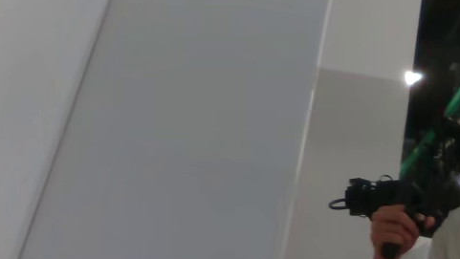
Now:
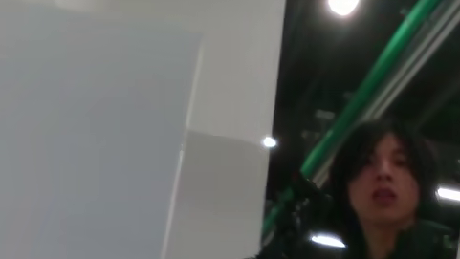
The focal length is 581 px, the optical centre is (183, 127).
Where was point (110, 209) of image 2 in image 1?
[243, 148]
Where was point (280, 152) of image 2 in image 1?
[424, 87]
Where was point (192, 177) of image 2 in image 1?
[325, 115]
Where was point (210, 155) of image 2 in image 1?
[345, 92]
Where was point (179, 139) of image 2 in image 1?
[310, 79]
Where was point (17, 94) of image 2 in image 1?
[155, 40]
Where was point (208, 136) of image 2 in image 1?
[343, 73]
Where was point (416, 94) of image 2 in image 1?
out of view
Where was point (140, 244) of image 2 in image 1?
[272, 180]
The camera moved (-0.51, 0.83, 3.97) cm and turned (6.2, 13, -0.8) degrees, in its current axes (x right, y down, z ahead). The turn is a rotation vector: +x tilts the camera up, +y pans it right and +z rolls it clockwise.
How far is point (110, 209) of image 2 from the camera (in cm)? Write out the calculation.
In image 1: (243, 148)
Lens distortion: small
Corrected for the turn = (243, 148) rotated by (-6.2, -13, 0.8) degrees = (110, 212)
Shift in y = 212 - 209 = 3 px, too small to triangulate
Depth ≈ 86.6 cm
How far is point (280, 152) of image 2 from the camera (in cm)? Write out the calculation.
In image 1: (424, 87)
Lens distortion: small
Corrected for the turn = (424, 87) rotated by (-6.2, -13, 0.8) degrees = (280, 153)
Shift in y = 153 - 152 = 1 px, too small to triangulate
Depth ≈ 523.1 cm
